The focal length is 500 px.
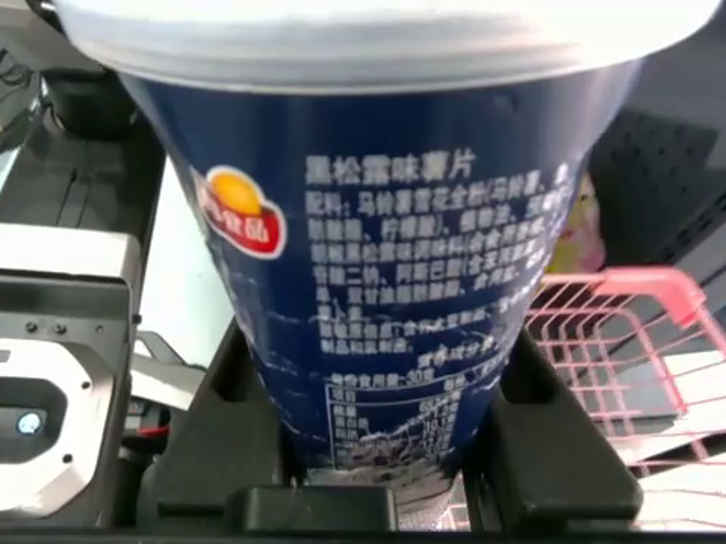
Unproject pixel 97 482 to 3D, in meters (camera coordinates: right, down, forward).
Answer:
(-0.202, 0.161, 0.363)

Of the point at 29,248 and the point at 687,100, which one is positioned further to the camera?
the point at 29,248

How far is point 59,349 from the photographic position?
16.12 inches

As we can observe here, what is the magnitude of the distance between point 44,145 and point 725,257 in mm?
649

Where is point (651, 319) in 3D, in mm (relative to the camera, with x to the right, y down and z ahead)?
(274, 45, 495)

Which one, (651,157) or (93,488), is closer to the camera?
(93,488)

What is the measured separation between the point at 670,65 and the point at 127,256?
43.4 centimetres

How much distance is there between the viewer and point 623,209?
0.516 meters

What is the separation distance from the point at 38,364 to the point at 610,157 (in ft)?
1.923

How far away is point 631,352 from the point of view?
0.540 m

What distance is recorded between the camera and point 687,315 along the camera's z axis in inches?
17.24

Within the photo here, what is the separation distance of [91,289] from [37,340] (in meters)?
0.062

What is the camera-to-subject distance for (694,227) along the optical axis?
0.437 metres

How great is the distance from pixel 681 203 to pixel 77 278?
21.13 inches

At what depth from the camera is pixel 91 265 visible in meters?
0.435

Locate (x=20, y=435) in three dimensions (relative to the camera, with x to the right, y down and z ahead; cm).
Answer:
(-28.4, 13.6, 38.8)

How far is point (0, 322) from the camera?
1.368ft

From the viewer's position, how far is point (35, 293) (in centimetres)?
42.8

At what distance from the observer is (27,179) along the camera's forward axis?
45.5 centimetres

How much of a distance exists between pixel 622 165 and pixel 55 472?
1.916ft

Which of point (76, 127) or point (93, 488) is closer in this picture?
point (93, 488)
